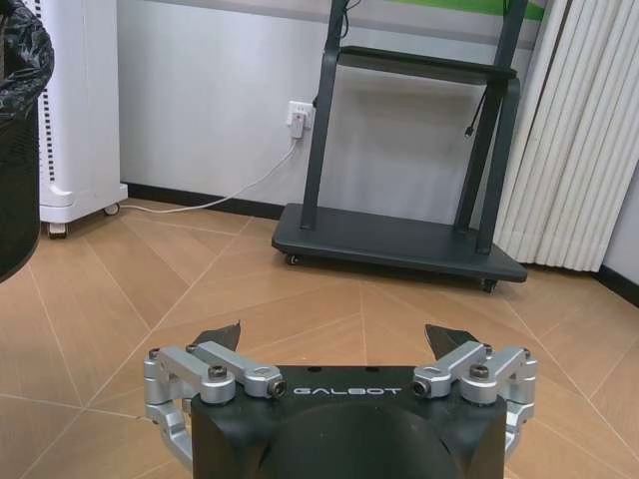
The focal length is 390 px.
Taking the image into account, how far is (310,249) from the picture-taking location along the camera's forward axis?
102.6cm

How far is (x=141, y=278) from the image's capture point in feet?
2.974

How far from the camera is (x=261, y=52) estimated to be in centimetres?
132.1

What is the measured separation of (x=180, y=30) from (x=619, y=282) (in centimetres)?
166.4

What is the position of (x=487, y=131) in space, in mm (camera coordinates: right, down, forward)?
(546, -354, 1231)

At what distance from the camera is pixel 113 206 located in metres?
1.273

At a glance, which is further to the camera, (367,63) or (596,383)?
(367,63)

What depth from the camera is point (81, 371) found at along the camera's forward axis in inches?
23.35

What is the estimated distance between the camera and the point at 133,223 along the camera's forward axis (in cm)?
125.6

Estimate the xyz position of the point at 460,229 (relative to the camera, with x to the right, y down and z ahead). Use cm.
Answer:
(50.1, -4.8, 134.3)

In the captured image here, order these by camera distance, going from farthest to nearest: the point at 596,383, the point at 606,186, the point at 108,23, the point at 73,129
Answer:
the point at 606,186, the point at 108,23, the point at 73,129, the point at 596,383

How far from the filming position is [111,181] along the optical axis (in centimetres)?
119.4

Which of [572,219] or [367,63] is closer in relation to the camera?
[367,63]

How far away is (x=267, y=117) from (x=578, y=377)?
1.172m

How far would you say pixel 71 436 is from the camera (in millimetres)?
485

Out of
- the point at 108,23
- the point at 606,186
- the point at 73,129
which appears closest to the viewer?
the point at 73,129

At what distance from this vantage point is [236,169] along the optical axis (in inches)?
57.31

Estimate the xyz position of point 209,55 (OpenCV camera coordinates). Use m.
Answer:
(-0.364, -0.647, 1.338)

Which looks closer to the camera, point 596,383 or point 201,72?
point 596,383

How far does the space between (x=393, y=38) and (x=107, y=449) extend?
133.0cm

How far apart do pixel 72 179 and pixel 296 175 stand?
0.715 m

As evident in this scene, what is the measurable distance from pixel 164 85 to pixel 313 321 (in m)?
1.057

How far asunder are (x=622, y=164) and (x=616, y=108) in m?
0.172
